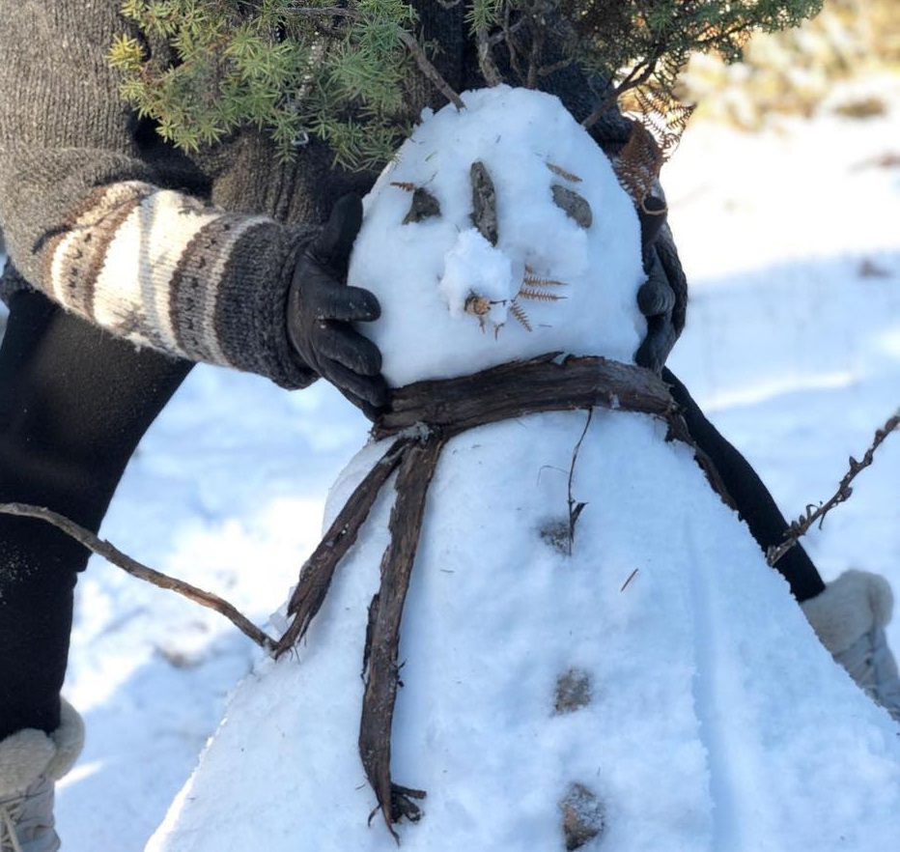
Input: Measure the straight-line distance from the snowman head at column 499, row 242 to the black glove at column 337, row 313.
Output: The distance is about 0.12 m.
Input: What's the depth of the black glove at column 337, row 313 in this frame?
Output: 1.34 m from the camera.
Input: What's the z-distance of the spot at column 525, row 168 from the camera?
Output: It's about 1.35 m away.
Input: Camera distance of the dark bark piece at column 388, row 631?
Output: Around 1.31 m.
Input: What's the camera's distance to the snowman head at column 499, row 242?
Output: About 1.33 m from the camera.
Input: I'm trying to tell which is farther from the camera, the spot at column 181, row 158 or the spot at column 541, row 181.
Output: The spot at column 181, row 158 is more distant.
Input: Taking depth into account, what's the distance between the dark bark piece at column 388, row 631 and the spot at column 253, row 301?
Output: About 0.28 m, straight-line.
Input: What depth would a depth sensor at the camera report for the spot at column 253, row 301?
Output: Maybe 1.42 m.
